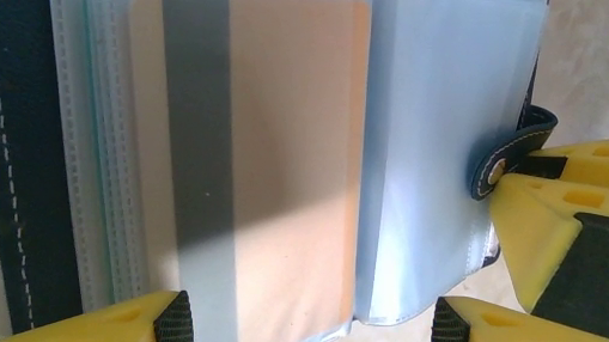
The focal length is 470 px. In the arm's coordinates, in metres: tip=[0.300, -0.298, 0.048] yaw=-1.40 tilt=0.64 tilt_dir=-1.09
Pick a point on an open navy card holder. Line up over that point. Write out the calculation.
Open navy card holder: at (6, 93)
Spot straight below the gripper: (262, 273)
Offset right in the picture ≈ -0.044 m
Offset up in the picture ≈ 0.045 m
Picture right, in the arm's axes = (cos(yaw), sin(yaw)) = (cos(-1.40), sin(-1.40)) = (0.170, -0.985)
Picture up, in the arm's axes = (-sin(yaw), cos(yaw)) = (0.985, 0.170)
Move = offset right × picture right + offset up × picture up = -0.044 × (0.170, -0.985) + 0.045 × (0.985, 0.170) = (0.037, 0.051) m
Goal = tip + move = (0.300, -0.298) + (0.037, 0.051) = (0.337, -0.247) m
Distance to move = √(0.037² + 0.051²) = 0.063 m
Already lined up (within 0.02 m)? 0.063 ≥ 0.02, so no
